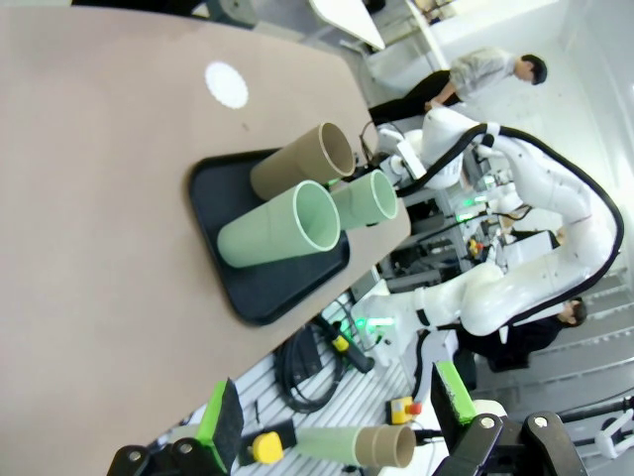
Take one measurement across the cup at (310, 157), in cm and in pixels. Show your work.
True size ≈ 16.5 cm
Edges: (251, 177), (349, 145)
Size in pixels = √((349 − 251)² + (177 − 145)²) = 103 px
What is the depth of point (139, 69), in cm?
44.6
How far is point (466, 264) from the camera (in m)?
2.191
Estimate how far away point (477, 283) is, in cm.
83.5
